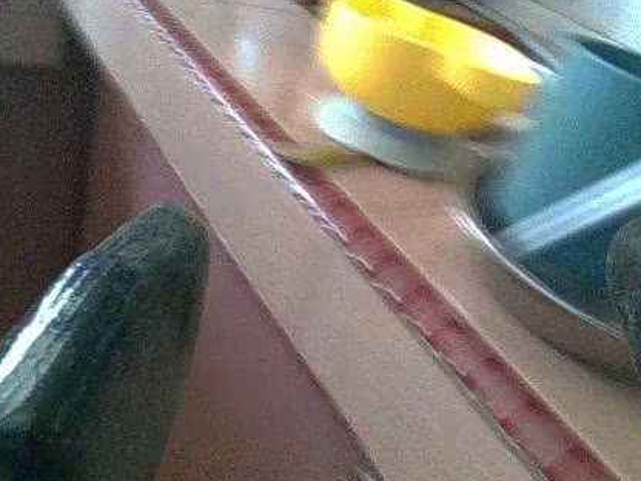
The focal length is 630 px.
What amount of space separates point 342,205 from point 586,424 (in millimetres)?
133

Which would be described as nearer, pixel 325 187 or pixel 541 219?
pixel 541 219

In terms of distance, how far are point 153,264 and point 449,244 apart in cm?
21.0

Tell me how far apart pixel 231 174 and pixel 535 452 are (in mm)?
212

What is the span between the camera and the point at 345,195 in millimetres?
288

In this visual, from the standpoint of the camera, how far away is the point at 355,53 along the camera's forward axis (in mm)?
305

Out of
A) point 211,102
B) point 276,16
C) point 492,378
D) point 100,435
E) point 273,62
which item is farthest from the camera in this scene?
point 276,16

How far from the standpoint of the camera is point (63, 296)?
0.226ft

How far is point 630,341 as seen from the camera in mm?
93

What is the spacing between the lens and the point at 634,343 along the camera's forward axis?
9.1cm

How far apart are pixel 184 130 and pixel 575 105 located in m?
0.245

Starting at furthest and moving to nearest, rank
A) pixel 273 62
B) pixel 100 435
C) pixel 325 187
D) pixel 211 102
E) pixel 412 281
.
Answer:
pixel 273 62 > pixel 211 102 > pixel 325 187 > pixel 412 281 > pixel 100 435

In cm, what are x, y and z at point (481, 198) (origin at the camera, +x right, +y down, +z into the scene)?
(7.0, -1.9, 27.1)

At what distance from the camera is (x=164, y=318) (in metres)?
0.081

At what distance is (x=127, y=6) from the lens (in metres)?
0.459

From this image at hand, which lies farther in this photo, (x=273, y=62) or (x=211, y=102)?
(x=273, y=62)

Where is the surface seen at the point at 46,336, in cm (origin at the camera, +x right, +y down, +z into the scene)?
(-2.7, 0.9, 6.4)

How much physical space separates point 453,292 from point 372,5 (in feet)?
0.704

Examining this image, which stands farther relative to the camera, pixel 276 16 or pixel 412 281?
pixel 276 16

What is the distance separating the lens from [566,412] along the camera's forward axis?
8.12 inches

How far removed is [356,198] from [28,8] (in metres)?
0.551

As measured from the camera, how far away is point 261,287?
12.85 inches

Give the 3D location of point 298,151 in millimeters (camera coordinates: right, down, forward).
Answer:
(-11, -44, 309)
